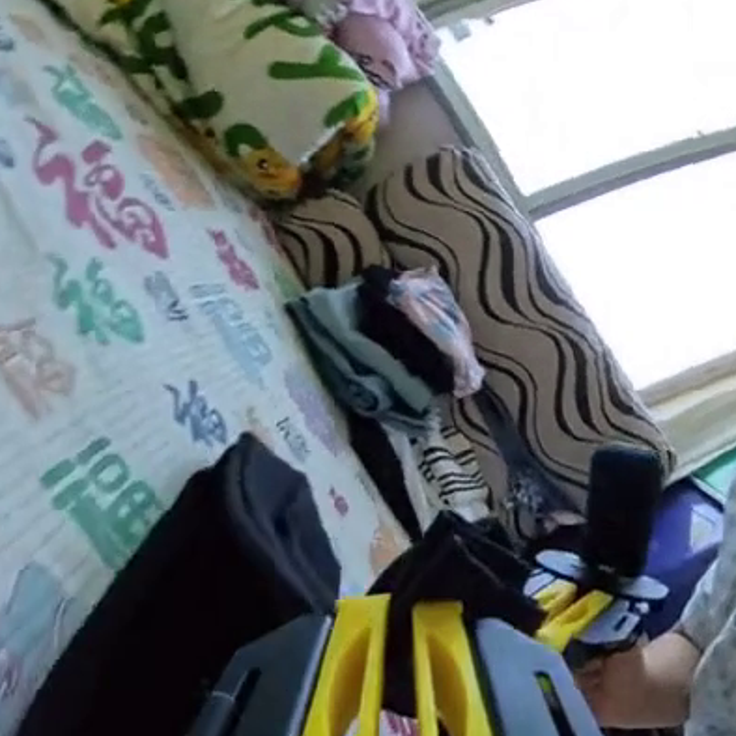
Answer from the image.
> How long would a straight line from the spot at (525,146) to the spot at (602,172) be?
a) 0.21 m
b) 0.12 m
a) 0.21 m
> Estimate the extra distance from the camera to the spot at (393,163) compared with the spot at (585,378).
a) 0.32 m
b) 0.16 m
b) 0.16 m
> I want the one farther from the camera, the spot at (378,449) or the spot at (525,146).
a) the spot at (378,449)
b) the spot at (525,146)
b) the spot at (525,146)
